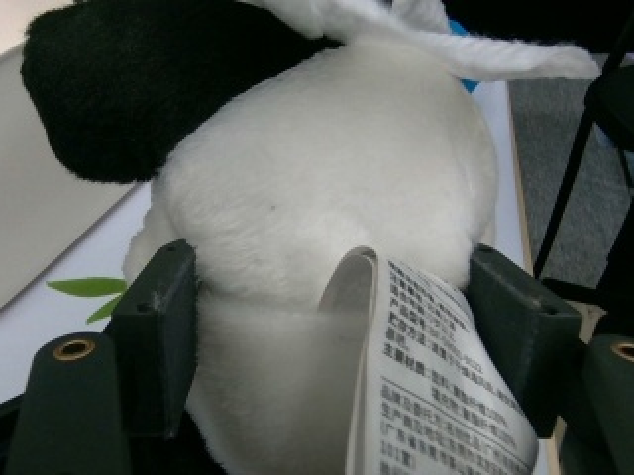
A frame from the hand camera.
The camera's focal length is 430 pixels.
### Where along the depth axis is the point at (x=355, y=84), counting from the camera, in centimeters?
Approx. 10.8 centimeters.

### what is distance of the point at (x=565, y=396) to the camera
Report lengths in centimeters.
Approx. 7.6 centimeters.

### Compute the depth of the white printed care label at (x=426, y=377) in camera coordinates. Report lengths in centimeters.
Approx. 7.0 centimeters.

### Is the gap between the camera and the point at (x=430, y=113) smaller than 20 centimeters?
Yes.

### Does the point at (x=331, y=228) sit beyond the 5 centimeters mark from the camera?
Yes.

